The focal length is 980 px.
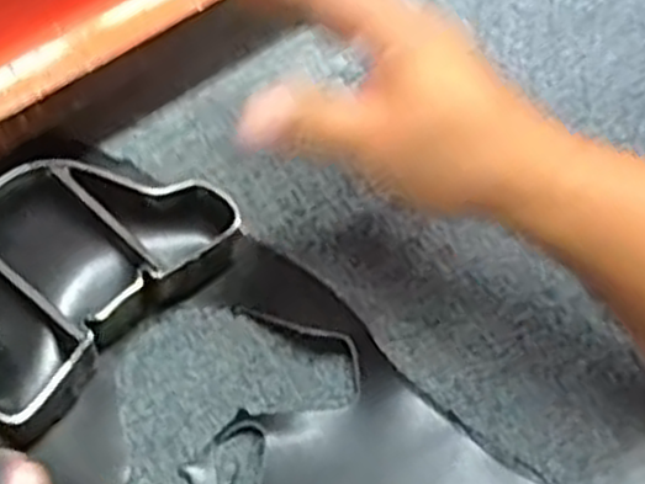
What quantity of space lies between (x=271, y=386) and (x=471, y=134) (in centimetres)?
14.2

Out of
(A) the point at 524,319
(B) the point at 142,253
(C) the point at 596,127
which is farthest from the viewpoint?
(C) the point at 596,127

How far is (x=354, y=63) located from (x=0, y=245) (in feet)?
0.586

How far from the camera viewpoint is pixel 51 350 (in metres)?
0.414

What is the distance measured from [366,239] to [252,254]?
0.055 meters

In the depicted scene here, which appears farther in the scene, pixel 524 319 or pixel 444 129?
pixel 524 319

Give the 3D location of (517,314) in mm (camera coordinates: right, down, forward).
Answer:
(89, 33, 458)

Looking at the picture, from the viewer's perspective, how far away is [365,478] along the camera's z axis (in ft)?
1.343

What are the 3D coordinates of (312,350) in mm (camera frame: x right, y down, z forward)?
(-5, 48, 438)

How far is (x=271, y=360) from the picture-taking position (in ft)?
1.428

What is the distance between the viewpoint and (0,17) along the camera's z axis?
0.389 metres

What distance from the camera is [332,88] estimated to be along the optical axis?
36.7 cm

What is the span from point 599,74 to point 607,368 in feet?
0.545

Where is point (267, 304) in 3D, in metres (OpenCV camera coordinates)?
(-0.025, 0.028, 0.444)

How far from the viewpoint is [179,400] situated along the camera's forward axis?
422 millimetres

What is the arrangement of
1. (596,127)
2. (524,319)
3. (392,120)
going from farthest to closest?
(596,127) → (524,319) → (392,120)

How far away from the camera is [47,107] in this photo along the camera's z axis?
41.6 centimetres

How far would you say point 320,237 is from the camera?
46.4 cm

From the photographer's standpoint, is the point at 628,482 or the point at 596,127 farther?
the point at 596,127

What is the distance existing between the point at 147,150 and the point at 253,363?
0.121 metres

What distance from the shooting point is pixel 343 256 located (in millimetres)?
460

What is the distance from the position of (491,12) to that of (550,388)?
213 millimetres

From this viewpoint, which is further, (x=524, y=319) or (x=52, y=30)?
(x=524, y=319)
